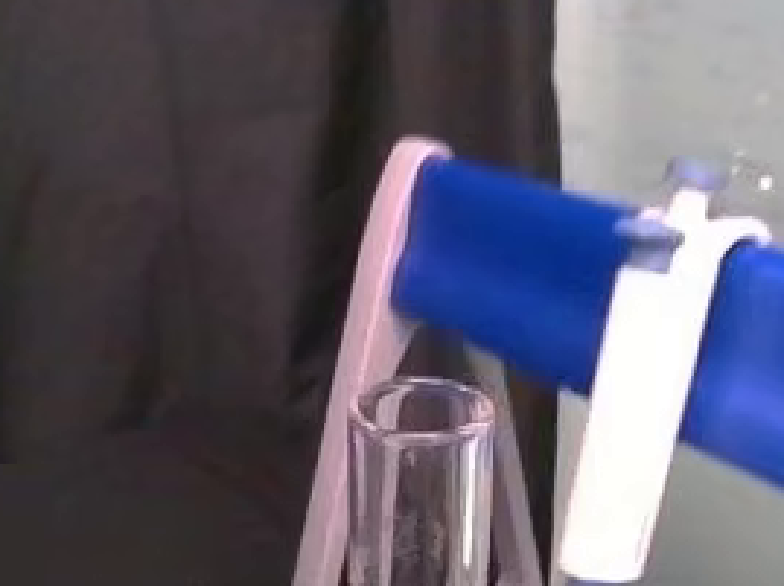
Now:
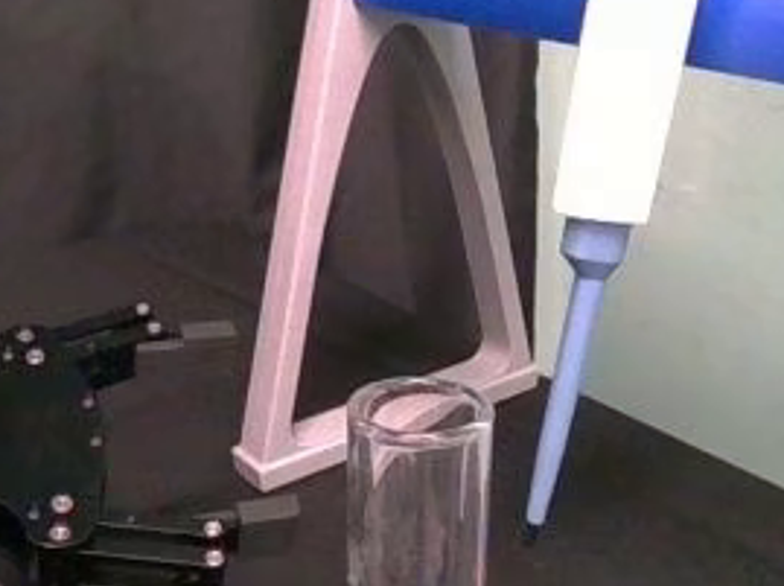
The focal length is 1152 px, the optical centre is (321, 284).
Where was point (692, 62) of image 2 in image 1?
[683, 441]
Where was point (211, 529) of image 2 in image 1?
out of view
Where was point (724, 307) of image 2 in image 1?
[737, 505]
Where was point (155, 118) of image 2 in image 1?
[201, 317]
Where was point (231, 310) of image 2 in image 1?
[267, 519]
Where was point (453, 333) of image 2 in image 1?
hidden
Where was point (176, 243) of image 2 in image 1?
[216, 438]
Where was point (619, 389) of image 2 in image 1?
hidden
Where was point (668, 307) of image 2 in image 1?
[684, 498]
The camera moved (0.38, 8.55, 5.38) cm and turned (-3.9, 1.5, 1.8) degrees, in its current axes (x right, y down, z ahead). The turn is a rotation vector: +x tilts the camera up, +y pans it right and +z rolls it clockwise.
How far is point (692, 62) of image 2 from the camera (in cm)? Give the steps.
In image 1: (683, 441)
Lens distortion: small
With the camera's turn undone = (683, 441) rotated by (3.9, -1.5, -1.8) degrees = (651, 350)
Disparity in y = 350 - 62 = 288 px
Pixels from centre = 350 - 284 = 66 px
Depth = (focal length · move down - pixels from centre · move ahead) / disparity = (1152 · 8.55 - 66 · 5.38) / 288 = (9849.6 - 355.08) / 288 = 9494.52 / 288 = 33.0 cm
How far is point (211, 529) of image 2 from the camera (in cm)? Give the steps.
In image 1: out of view, so can't triangulate
Depth by eye ≈ 33.7 cm
